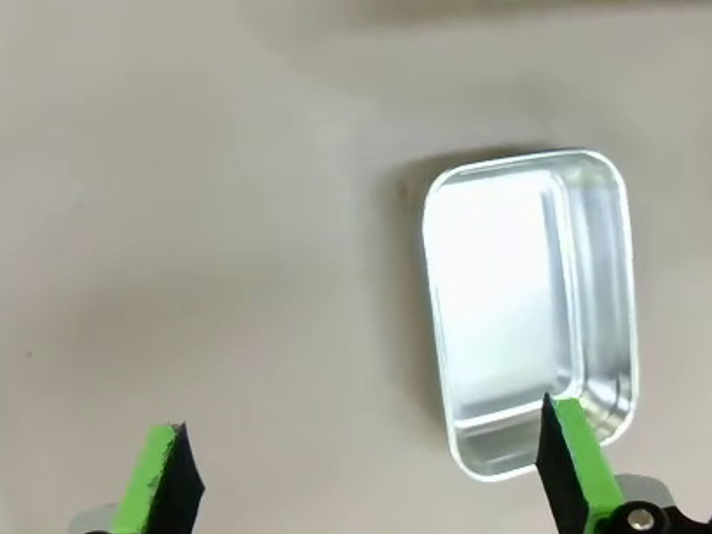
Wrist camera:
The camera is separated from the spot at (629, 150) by 409 millimetres.
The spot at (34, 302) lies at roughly 343 millimetres from the camera.
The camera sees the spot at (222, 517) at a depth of 381 millimetres.
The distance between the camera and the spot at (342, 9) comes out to 360 millimetres.
